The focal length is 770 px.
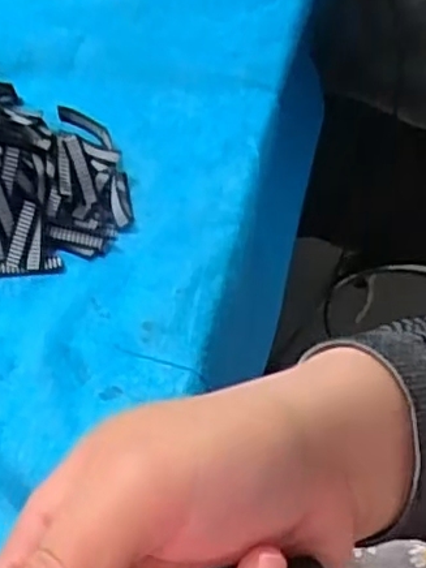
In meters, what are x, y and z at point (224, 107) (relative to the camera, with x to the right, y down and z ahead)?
(0.006, -0.112, 0.515)

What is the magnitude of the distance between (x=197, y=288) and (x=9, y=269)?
0.10 m

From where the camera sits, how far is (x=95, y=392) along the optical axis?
346mm

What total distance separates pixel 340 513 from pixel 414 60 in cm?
72.2

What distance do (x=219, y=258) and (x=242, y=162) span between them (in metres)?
0.09

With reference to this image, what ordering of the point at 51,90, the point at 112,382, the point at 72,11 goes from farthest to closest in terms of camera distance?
the point at 72,11 → the point at 51,90 → the point at 112,382

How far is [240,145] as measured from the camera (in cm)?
48.9

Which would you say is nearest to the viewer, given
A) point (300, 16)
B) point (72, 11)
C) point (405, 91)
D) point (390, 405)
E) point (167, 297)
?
point (390, 405)

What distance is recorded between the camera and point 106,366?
35.7 centimetres

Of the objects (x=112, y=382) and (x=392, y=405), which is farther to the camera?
(x=112, y=382)

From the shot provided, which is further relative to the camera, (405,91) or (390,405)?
(405,91)

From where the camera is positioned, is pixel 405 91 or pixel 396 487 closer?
pixel 396 487

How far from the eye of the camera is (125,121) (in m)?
0.49

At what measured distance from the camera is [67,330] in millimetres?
367

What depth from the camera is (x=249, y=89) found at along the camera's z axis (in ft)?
1.75

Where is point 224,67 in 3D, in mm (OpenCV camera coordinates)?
(6, -145, 545)

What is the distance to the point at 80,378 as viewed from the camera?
1.147 feet

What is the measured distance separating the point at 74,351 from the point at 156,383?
0.138 feet

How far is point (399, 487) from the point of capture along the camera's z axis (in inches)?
9.44

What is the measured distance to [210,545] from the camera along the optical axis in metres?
0.19

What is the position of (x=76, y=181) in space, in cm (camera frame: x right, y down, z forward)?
(-7.4, -5.4, 41.8)

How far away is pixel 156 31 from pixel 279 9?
0.12m

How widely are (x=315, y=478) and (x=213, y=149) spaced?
30.5 cm
